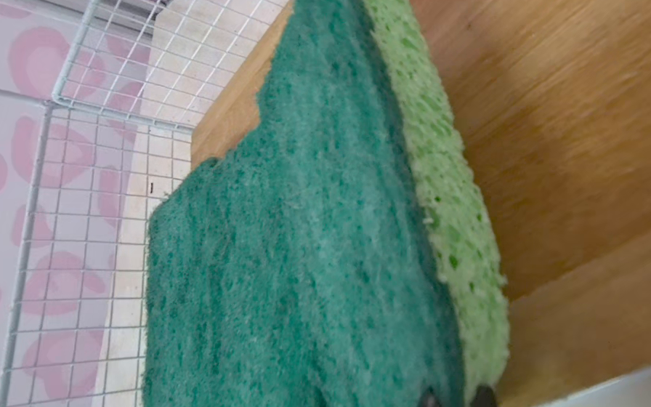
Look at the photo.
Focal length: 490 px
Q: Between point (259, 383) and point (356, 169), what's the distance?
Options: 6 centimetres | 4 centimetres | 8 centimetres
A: 8 centimetres
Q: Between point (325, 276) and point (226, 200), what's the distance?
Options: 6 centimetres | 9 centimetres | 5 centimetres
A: 9 centimetres
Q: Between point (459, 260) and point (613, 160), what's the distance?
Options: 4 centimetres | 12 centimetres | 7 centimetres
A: 4 centimetres
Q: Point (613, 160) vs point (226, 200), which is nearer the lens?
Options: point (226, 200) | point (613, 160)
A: point (613, 160)
